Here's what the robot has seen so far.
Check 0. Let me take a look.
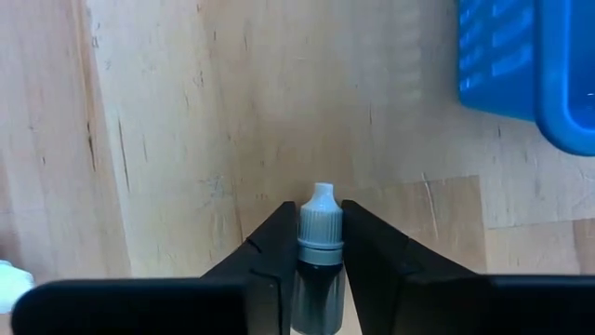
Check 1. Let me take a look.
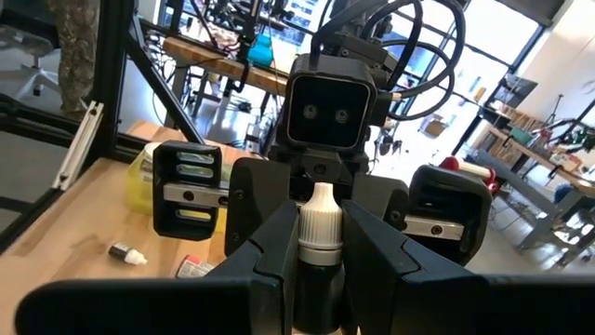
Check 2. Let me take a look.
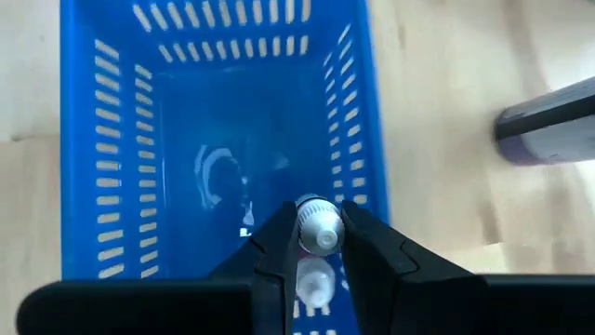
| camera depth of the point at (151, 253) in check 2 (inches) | 5 |
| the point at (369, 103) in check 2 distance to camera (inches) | 4 |
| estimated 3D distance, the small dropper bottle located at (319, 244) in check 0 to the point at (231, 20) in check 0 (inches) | 3 |
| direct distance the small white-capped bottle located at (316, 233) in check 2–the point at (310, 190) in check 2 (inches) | 3 |
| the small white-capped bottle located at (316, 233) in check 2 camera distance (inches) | 4 |
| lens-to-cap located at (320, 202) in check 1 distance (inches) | 4 |
